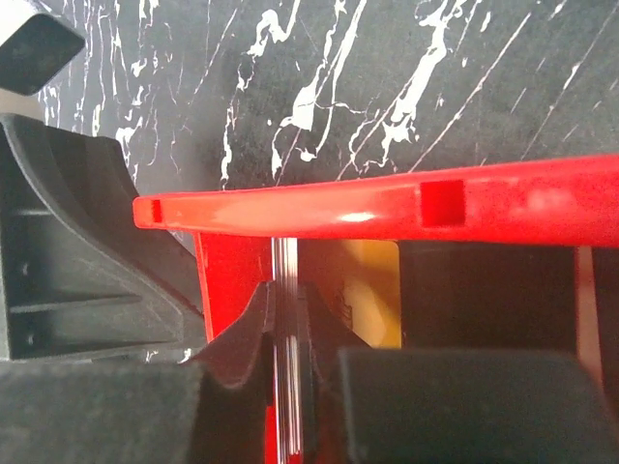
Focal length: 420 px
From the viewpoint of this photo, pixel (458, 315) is 140mm away.
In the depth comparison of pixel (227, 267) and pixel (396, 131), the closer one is pixel (396, 131).
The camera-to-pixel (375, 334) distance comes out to 154mm.
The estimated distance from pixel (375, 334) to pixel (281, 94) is 112mm.
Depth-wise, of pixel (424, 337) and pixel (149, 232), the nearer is pixel (424, 337).
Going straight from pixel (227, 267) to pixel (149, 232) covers 74mm.
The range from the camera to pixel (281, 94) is 189mm.
